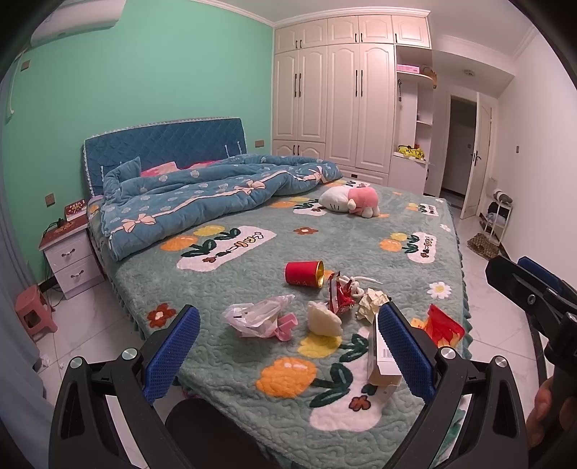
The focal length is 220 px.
The red paper cup @ [305, 274] measures 0.055 meters across.
Checking the green flowered bedspread @ [301, 394] against the red paper cup @ [305, 274], the one with less depth is the green flowered bedspread.
